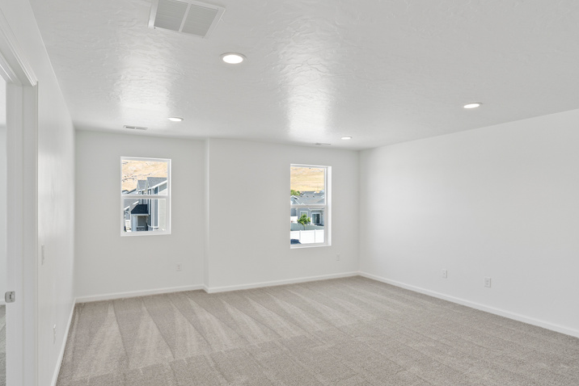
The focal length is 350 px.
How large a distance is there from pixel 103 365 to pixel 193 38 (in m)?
2.75

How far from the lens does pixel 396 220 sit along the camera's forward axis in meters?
6.02

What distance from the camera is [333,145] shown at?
20.5 feet

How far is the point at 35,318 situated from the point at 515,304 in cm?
484

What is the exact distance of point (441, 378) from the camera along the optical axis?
2.93 meters

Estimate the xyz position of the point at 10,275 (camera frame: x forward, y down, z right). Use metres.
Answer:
(1.73, 0.43, -1.45)

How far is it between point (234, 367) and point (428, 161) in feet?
13.4

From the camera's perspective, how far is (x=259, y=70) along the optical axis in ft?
8.33

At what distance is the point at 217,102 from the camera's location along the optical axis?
3.37 m

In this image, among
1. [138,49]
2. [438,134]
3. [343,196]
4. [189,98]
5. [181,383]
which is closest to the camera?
[138,49]

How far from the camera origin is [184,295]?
201 inches

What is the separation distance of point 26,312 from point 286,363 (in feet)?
6.80

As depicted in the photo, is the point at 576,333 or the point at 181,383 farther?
the point at 576,333

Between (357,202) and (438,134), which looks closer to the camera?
(438,134)

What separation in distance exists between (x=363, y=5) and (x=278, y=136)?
3.56 metres

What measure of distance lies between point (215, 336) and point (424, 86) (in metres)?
3.10

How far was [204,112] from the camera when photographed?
12.4ft

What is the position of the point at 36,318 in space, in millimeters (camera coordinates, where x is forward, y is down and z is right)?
(1826, 682, -1374)

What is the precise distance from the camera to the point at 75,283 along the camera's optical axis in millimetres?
4610

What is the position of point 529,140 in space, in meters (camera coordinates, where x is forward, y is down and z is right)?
(4.32, -0.62, 2.75)

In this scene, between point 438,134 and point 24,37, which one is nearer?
point 24,37

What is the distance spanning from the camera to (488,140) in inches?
186

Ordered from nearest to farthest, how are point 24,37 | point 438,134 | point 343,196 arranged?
point 24,37
point 438,134
point 343,196
